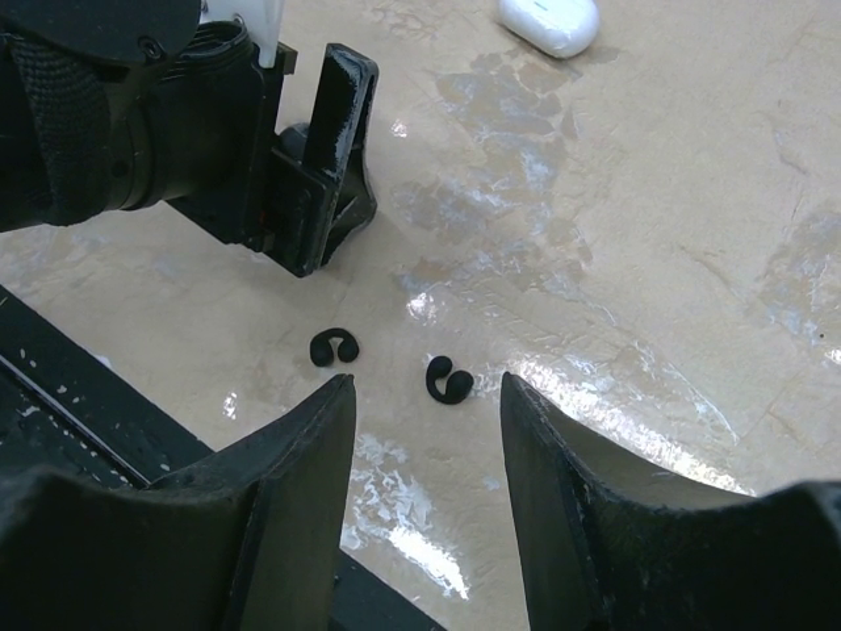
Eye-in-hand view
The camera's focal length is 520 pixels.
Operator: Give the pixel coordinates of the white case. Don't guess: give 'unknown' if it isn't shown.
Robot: (548, 21)
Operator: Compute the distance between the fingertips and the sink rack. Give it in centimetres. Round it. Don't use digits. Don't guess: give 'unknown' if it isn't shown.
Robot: unknown
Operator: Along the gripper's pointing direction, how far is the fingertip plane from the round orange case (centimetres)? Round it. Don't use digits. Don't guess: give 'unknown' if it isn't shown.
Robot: unknown
